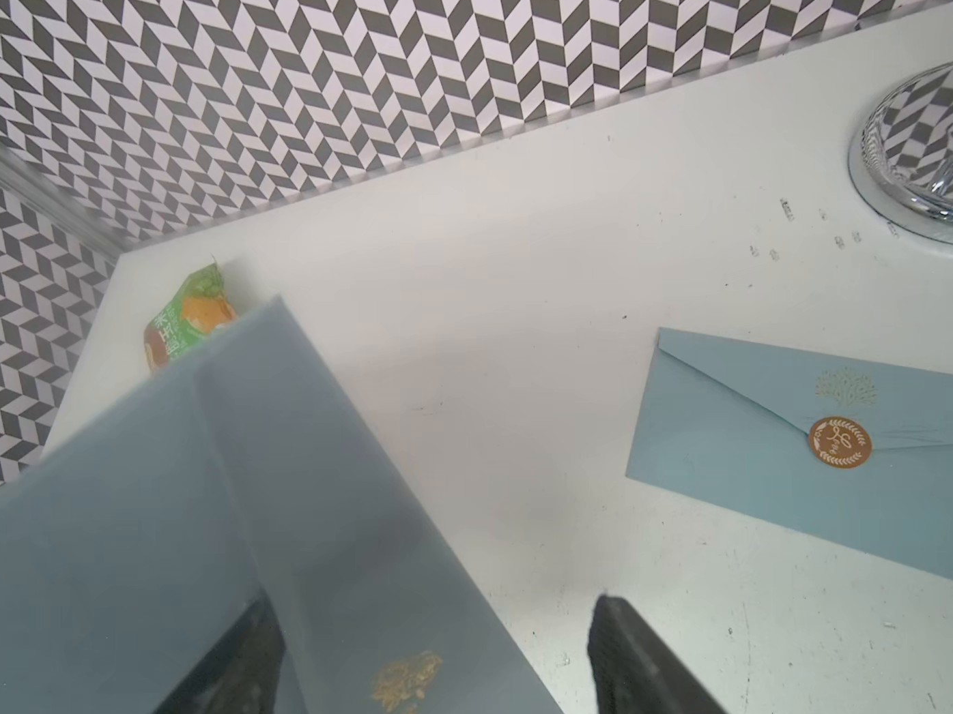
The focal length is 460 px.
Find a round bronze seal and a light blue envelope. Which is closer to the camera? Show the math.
Round bronze seal: at (840, 439), depth ≈ 27.1 cm
Light blue envelope: at (931, 507), depth ≈ 24.5 cm
Depths: 24.5 < 27.1
Closer to the camera: light blue envelope
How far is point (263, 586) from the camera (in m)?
0.112
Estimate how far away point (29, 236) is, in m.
0.601
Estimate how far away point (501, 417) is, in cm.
36.1
